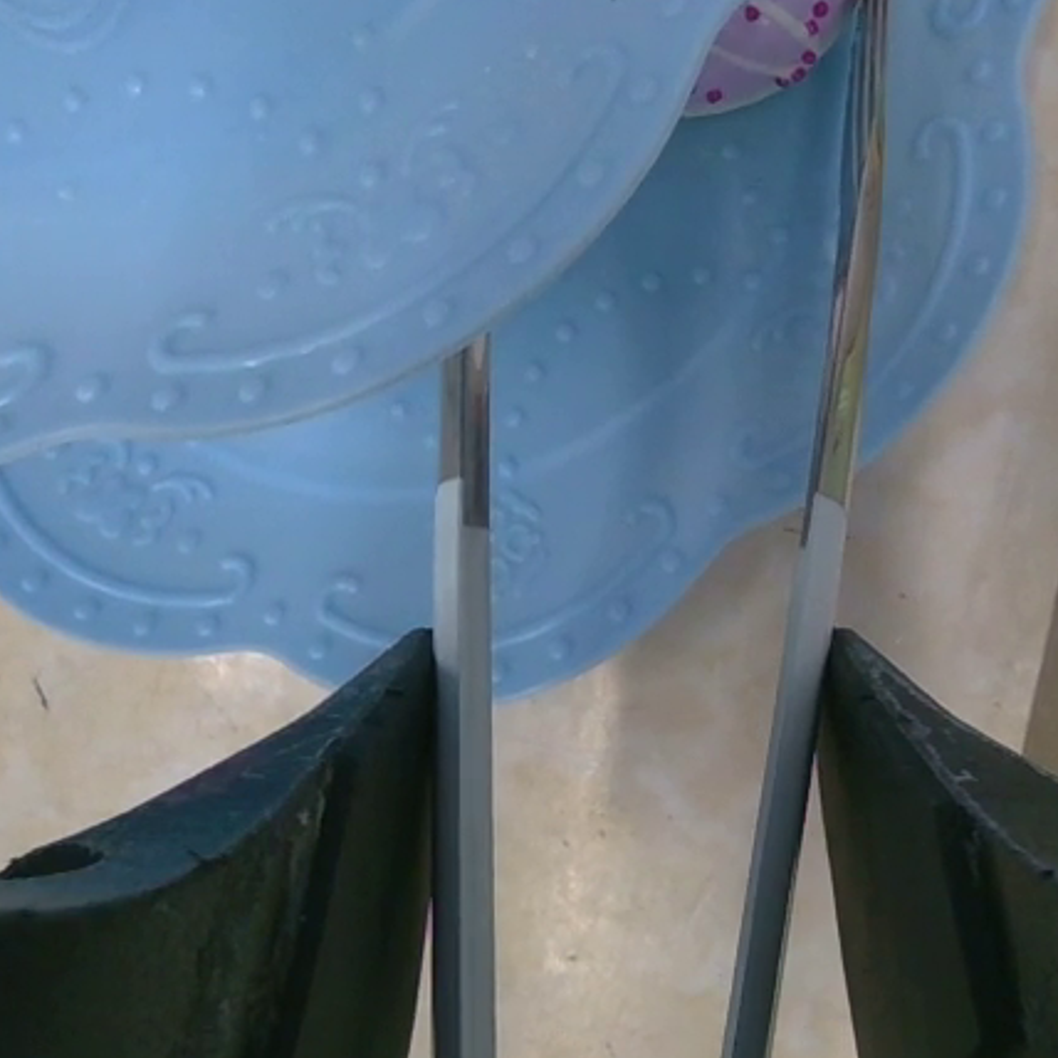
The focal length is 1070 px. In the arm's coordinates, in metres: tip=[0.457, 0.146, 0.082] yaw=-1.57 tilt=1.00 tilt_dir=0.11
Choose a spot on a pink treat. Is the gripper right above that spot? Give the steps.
Pink treat: at (770, 45)
Spot straight below the gripper: (694, 651)
Error right in the picture ≈ 0.019 m
Error up in the picture ≈ 0.096 m
Picture right, in the arm's axes = (cos(yaw), sin(yaw)) = (cos(-1.57), sin(-1.57)) = (0.001, -1.000)
Picture up, in the arm's axes = (-sin(yaw), cos(yaw)) = (1.000, 0.001)
Move = error right × picture right + error up × picture up = 0.019 × (0.001, -1.000) + 0.096 × (1.000, 0.001) = (0.096, -0.019) m
Target = tip + move = (0.457, 0.146) + (0.096, -0.019) = (0.553, 0.127) m
Length of the move = √(0.096² + (-0.019)²) = 0.098 m
Lined up (within 0.02 m)? 0.098 ≥ 0.02, so no
